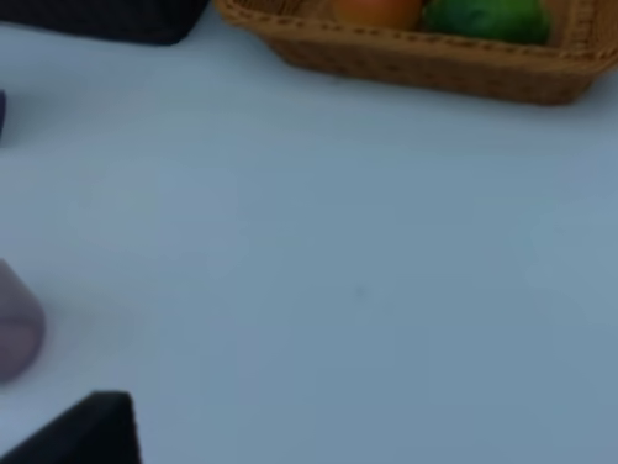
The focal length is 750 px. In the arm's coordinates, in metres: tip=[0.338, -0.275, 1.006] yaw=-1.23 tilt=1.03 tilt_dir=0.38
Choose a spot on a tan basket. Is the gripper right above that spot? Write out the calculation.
Tan basket: pixel (432, 61)
Where the gripper would land: below the picture
Error right in the picture ≈ 0.020 m
Error up in the picture ≈ 0.350 m
Picture right, in the arm's axes = (cos(yaw), sin(yaw)) = (cos(-1.23), sin(-1.23)) = (0.334, -0.942)
Picture up, in the arm's axes = (-sin(yaw), cos(yaw)) = (0.942, 0.334)
Move = error right · picture right + error up · picture up = 0.020 · (0.334, -0.942) + 0.350 · (0.942, 0.334) = (0.336, 0.098) m
Target = tip + move = (0.338, -0.275) + (0.336, 0.098) = (0.674, -0.177) m
Distance to move = √(0.336² + 0.098²) = 0.350 m
Lined up (within 0.02 m)? 0.350 ≥ 0.02, so no
